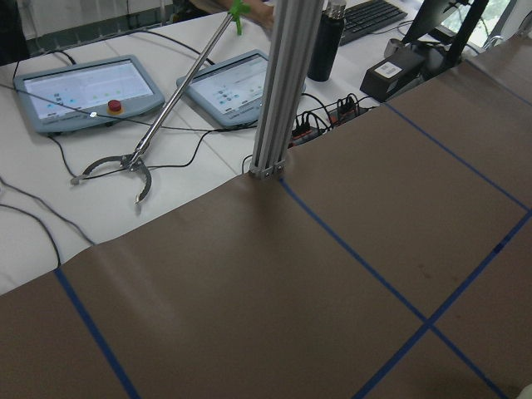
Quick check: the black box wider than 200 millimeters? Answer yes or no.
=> No.
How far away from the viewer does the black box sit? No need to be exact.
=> 1084 millimeters.
